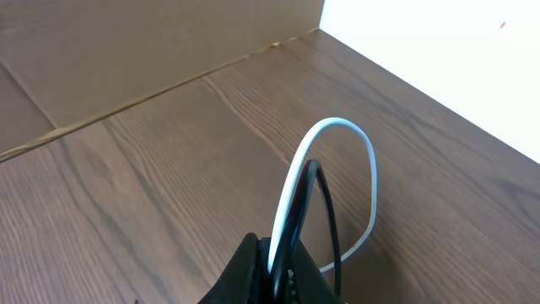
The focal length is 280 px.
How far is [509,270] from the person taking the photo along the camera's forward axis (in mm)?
359

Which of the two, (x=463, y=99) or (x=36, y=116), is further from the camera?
(x=463, y=99)

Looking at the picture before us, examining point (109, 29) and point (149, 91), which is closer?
point (109, 29)

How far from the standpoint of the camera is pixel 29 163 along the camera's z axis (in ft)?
1.326

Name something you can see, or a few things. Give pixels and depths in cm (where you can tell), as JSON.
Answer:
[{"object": "white wall", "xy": [439, 58], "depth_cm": 51.9}, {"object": "black strand", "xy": [327, 198]}, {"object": "white cable", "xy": [332, 121]}, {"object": "brown cardboard wall", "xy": [126, 51], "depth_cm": 43.1}]

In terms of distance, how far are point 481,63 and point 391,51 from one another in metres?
0.170

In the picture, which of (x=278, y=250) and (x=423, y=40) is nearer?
(x=278, y=250)

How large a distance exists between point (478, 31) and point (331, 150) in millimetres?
317

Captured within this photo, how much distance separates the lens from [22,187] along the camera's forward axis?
0.380 meters

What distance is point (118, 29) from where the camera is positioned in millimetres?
404

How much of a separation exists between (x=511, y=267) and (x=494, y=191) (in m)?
0.122

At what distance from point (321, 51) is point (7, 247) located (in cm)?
64.0

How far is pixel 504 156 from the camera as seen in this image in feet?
1.573

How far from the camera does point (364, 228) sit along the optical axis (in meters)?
0.381

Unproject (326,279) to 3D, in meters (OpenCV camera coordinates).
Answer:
(0.068, 0.156, 0.337)

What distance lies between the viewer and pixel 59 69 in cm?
38.6

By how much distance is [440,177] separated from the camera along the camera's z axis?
443 millimetres

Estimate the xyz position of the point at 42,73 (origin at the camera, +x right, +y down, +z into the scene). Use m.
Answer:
(-0.318, -0.109, 0.375)
